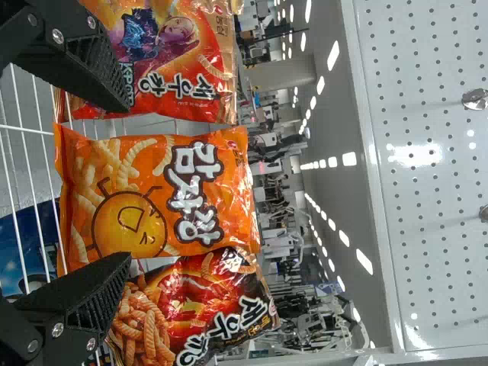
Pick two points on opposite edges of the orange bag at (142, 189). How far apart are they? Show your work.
Real size ≈ 21.8 cm
Endpoints: (60, 198), (251, 179)
Size in the image = sqrt((251 - 60)^2 + (198 - 179)^2) = 192 px
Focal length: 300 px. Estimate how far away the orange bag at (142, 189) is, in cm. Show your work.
Distance = focal length * real size / size in the image = 300 * 21.8 / 192 = 34.1 cm
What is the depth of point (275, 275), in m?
6.12
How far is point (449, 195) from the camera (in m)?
0.38
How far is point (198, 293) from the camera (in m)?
0.36
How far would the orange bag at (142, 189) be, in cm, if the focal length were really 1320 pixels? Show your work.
Distance = focal length * real size / size in the image = 1320 * 21.8 / 192 = 149.9 cm
